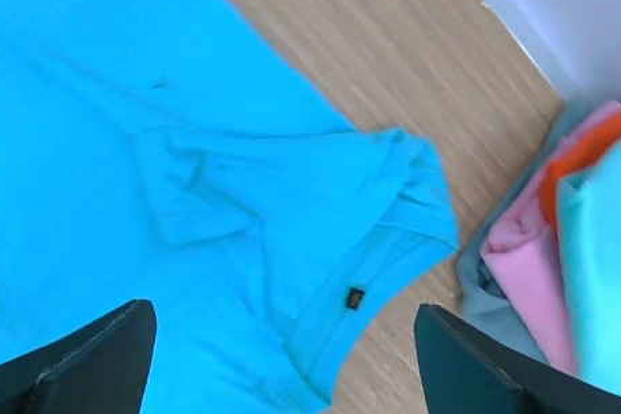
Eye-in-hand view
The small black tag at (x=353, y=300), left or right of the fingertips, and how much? 5.0 centimeters right
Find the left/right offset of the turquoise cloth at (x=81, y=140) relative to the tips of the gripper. 14.0 centimeters left
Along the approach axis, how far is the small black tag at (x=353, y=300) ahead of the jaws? 15.4 centimeters
